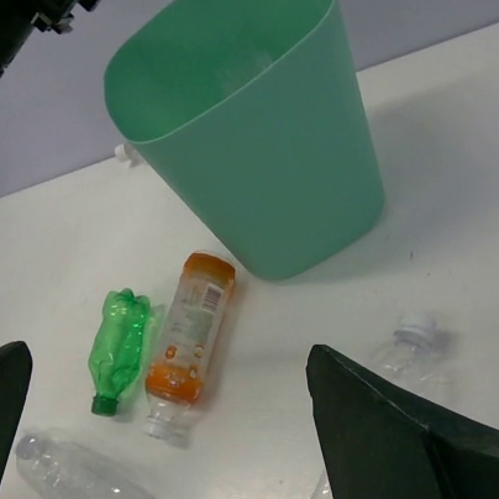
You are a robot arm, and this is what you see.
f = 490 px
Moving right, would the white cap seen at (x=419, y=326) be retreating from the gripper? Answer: Yes.
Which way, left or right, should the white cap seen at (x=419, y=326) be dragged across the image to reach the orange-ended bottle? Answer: left
